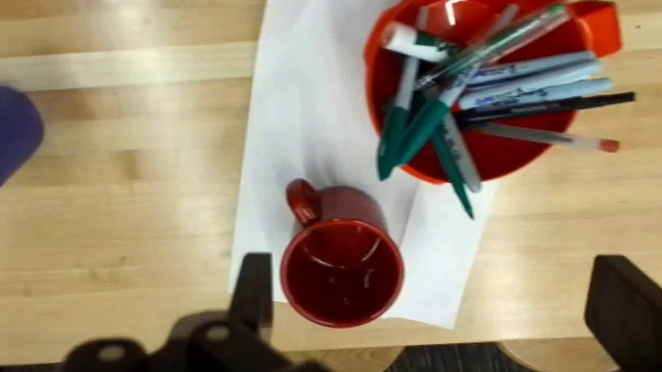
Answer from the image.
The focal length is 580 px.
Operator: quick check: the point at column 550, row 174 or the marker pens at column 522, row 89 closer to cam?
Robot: the marker pens at column 522, row 89
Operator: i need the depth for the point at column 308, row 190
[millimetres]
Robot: roughly 441 mm
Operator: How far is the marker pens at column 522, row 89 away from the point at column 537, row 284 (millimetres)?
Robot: roughly 220 mm
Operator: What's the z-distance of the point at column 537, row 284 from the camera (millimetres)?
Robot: roughly 521 mm
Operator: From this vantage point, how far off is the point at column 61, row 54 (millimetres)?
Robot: roughly 447 mm
